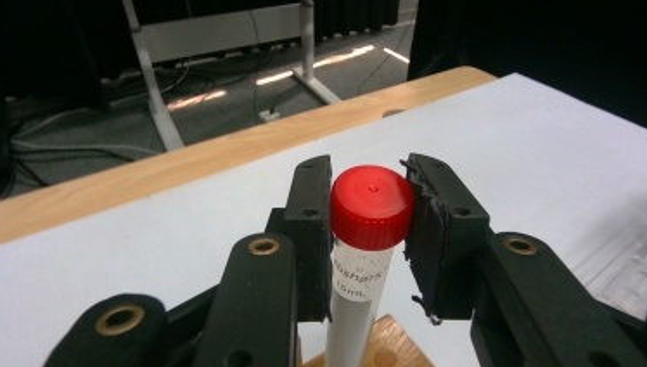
Camera distance of pixel (277, 163), in millimetres? Roughly is fine. Answer: 431
Camera distance of the red cap at (371, 206), in millimetres? Roughly is fine. Answer: 84
Camera distance of pixel (561, 160), in millimetres? Roughly is fine. Answer: 442
Camera distance of pixel (438, 331), in millimetres? Roughly is fine. Answer: 276
Camera distance of pixel (185, 115), in millimetres? Roughly is fine. Answer: 1708
Camera distance of pixel (0, 336), in millimetres? Roughly is fine. Answer: 273
Say the depth of pixel (329, 37). [millimetres] Roughly is fine. Answer: 2432
What's the depth to pixel (70, 307), in millimetres? Roughly is fine. Answer: 291
